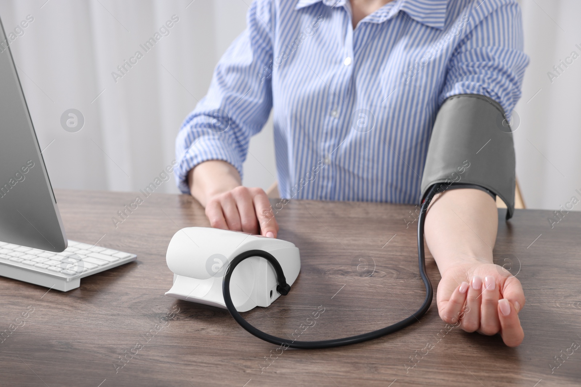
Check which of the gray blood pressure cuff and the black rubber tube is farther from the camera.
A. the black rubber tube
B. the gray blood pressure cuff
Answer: B
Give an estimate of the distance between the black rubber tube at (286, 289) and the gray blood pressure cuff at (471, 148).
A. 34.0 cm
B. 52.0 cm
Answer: A
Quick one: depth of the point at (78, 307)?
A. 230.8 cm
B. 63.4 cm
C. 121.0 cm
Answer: B
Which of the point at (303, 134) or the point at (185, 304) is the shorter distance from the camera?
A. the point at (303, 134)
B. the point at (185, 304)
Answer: B
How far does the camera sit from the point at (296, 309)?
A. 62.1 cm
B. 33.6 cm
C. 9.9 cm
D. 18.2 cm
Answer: A
